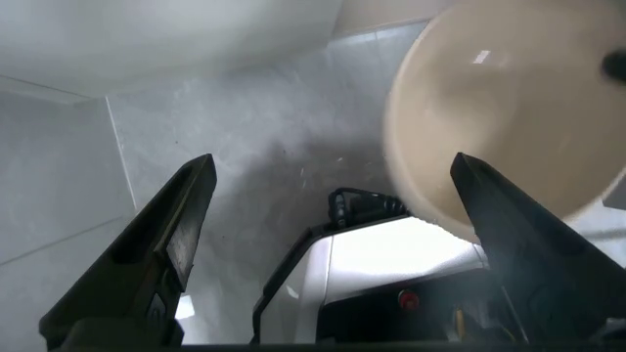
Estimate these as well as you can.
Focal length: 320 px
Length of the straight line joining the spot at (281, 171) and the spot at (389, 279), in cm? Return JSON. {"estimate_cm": 30.8}
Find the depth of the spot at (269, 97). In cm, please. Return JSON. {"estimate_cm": 62.7}
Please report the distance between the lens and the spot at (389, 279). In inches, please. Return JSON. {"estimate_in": 17.6}
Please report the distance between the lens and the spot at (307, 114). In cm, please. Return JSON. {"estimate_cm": 63.7}
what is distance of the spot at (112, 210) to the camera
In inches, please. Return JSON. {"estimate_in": 22.4}
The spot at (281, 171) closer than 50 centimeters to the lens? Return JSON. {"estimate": false}
